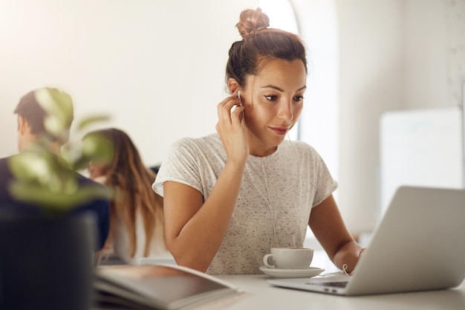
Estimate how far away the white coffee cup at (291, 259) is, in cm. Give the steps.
Endpoints: (262, 258), (312, 258)
Real size ≈ 11.0 cm
Apparent size = 312 − 262 = 50 px
Focal length ≈ 600 px
Distance from the camera = focal length × real size / apparent size = 600 × 11.0 / 50 = 132.0 cm
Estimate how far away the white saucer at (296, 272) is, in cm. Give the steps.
Endpoints: (260, 270), (324, 270)
Real size ≈ 13.6 cm
Apparent size = 324 − 260 = 64 px
Distance from the camera = focal length × real size / apparent size = 600 × 13.6 / 64 = 127.5 cm
